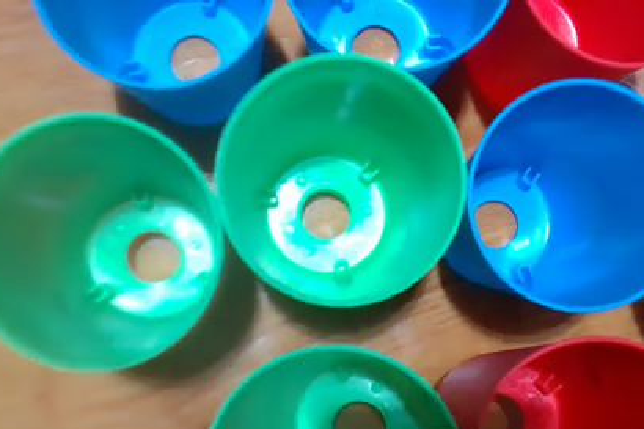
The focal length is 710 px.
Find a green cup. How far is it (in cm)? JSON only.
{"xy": [338, 132], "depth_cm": 27.7}
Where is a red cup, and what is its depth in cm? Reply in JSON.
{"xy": [555, 40], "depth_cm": 22.8}
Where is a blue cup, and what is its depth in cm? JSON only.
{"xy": [583, 164], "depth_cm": 27.9}
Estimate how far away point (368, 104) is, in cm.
24.3
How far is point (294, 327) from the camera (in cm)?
31.7
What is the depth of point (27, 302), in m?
0.234
